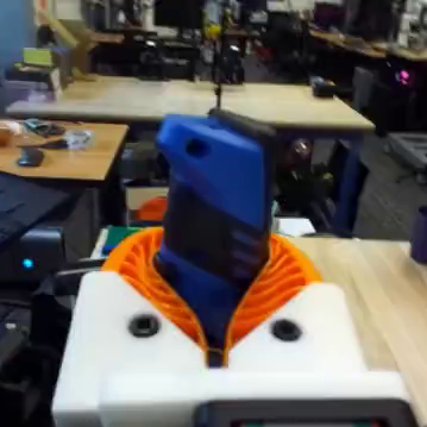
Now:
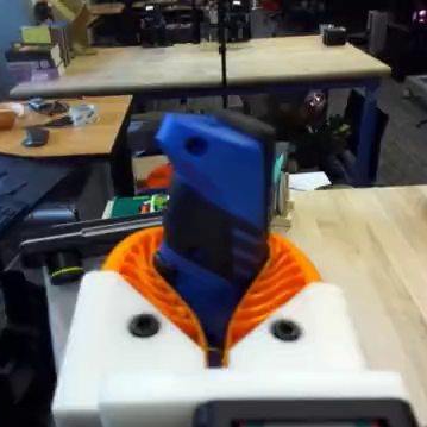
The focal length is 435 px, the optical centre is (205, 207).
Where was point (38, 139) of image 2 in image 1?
[33, 159]
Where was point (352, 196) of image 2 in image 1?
[336, 245]
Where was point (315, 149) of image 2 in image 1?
[299, 195]
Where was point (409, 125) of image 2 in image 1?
[388, 180]
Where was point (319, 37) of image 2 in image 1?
[309, 88]
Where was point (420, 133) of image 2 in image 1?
[398, 189]
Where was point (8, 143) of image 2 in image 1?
[2, 160]
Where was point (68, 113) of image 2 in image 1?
[64, 137]
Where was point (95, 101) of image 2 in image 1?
[92, 128]
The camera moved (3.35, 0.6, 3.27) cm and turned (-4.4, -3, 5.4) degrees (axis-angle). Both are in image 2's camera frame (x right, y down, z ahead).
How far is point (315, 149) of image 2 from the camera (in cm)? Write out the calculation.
Same point in image 1: (299, 195)
Lens distortion: small
Without the rotation = (299, 195) rotated by (4.4, 3, -5.4) degrees = (321, 151)
Shift in x = 321 − 315 = 6 px, too small to triangulate
Depth ≈ 267.5 cm
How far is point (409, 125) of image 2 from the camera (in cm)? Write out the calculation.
Same point in image 1: (388, 180)
Lens distortion: small
Without the rotation = (388, 180) rotated by (4.4, 3, -5.4) degrees = (412, 126)
Shift in x = 412 − 409 = 3 px, too small to triangulate
Depth ≈ 352.6 cm
